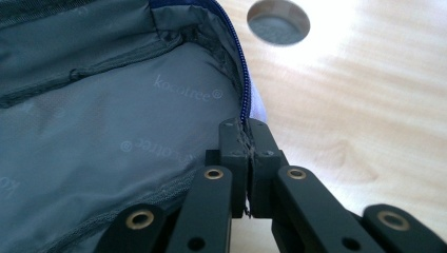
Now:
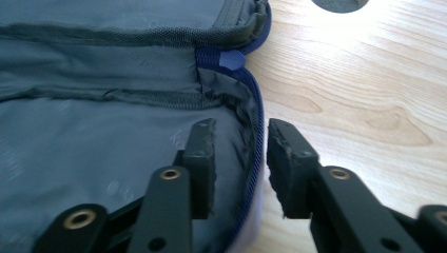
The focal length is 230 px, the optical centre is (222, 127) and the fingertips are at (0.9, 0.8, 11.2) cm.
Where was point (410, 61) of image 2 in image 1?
[351, 93]
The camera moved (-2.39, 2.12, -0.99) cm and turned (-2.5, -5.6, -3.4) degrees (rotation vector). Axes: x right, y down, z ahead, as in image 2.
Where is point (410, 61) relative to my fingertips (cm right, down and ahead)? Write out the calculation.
Match in image 1: (351, 93)
Lens distortion: small
Corrected for the turn = (351, 93) rotated by (2.5, 5.6, 3.4) degrees = (386, 89)
Disparity in y = 89 - 61 = 28 px
Pixels from centre = 89 - 127 = -38 px
Depth = (focal length × move down - pixels from centre × move ahead) / disparity = (230 × 2.12 - (-38) × (-0.99)) / 28 = (487.6 - 37.62) / 28 = 449.98 / 28 = 16.1 cm
Right of the camera = (x - centre x) × depth / focal length = (410 - 222) × 16.1 / 230 = 13.2 cm
Down from the camera = (y - centre y) × depth / focal length = (61 - 127) × 16.1 / 230 = -4.6 cm
Offset = (right, down, depth) - fingertips = (13.2, -4.6, 16.1) - (0.9, 0.8, 11.2) = (12.3, -5.4, 4.9) cm
Would closing now pinch that exact spot? no
